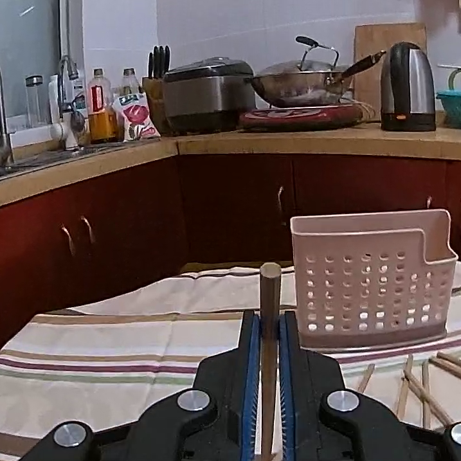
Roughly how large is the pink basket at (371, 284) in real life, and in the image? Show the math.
Physical size ≈ 15.6 cm
Edges: (371, 213), (381, 347)
Apparent size = sqrt((381 - 371)^2 + (347 - 213)^2) = 134 px
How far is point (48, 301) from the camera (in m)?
0.75
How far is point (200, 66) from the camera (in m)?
1.14
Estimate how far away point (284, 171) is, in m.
0.95
